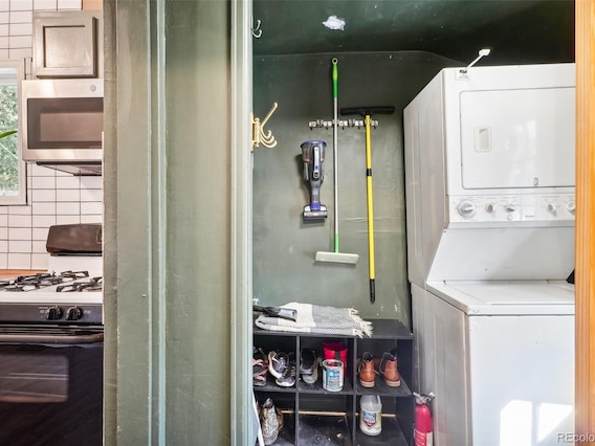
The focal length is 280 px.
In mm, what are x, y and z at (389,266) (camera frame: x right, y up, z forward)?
(577, -276, 1800)

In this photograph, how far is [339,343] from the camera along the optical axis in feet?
5.23

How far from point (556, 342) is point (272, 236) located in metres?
1.39

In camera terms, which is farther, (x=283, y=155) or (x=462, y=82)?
(x=283, y=155)

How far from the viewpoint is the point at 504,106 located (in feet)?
4.08

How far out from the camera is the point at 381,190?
1807 millimetres

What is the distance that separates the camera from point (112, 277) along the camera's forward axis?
61 cm

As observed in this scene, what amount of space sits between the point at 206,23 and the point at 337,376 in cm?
153

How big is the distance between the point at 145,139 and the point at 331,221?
4.41ft

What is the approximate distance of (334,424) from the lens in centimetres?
164

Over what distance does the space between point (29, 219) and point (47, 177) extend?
282 millimetres

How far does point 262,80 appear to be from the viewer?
5.99 feet

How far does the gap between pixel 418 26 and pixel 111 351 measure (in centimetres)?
193

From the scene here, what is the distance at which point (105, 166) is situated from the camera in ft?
1.97

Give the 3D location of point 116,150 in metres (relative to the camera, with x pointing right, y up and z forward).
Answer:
(-0.39, 0.16, 0.60)

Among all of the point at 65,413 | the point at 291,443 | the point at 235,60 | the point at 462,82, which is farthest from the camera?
the point at 291,443

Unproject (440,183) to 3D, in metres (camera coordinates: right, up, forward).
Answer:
(0.65, 0.18, 1.31)

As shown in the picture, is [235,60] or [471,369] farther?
[471,369]

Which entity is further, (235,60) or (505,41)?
(505,41)

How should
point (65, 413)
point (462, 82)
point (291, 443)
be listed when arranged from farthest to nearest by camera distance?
point (291, 443) > point (462, 82) > point (65, 413)

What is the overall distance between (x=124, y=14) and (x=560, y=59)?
87.4 inches

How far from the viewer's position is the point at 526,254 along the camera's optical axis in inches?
52.1

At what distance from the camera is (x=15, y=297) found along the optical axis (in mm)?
1063
